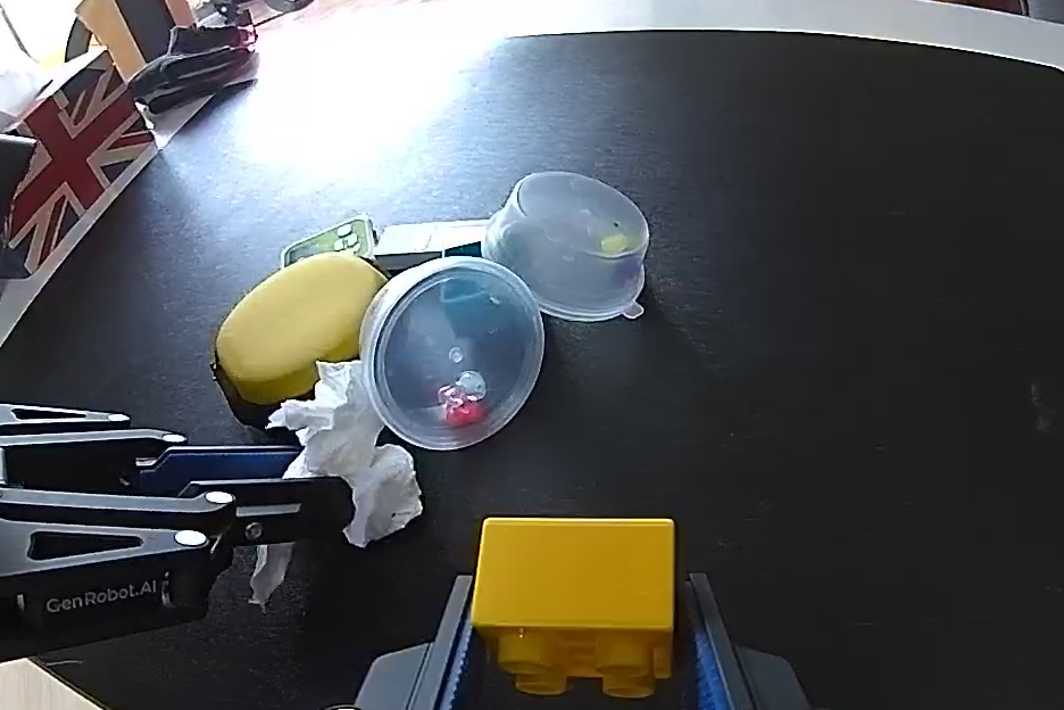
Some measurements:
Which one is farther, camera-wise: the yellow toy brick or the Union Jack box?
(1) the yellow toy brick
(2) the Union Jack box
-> 2
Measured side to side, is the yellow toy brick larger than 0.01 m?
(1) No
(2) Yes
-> 2
